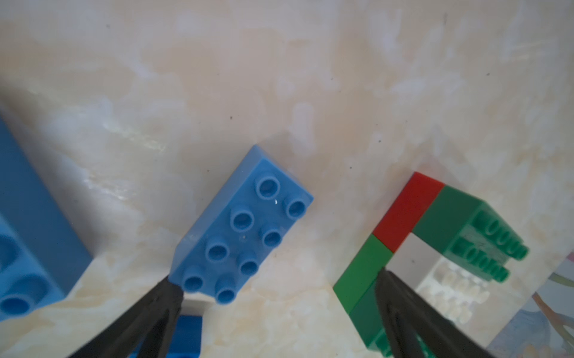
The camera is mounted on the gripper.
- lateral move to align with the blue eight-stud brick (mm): left 16
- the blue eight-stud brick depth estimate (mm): 80
